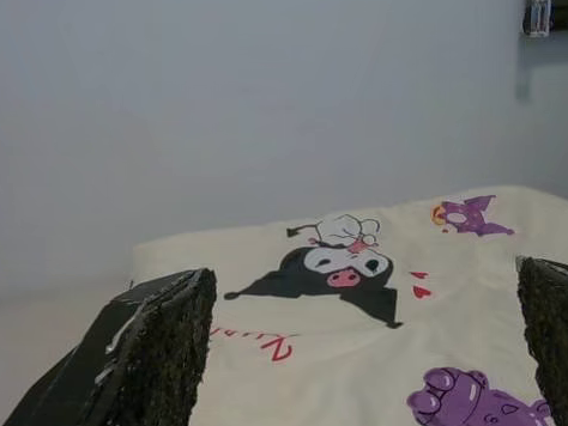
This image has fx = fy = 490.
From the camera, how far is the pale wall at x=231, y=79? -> 83.8 cm
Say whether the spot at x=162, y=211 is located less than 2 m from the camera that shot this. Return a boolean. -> true
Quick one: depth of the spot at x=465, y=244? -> 67.5 cm
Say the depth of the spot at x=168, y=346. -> 8.1 cm
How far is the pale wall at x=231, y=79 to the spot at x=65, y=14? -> 28.6 cm
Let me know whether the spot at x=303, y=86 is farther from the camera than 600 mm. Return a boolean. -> true
